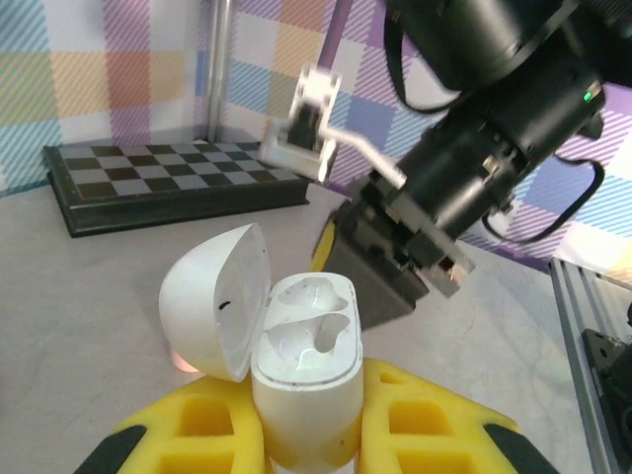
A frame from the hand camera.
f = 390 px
the spot at (309, 333) z distance from camera: 3.0 inches
camera depth of the case at (306, 364): 2.7 inches
extra camera distance the spot at (93, 213) compared to the spot at (310, 436): 15.3 inches
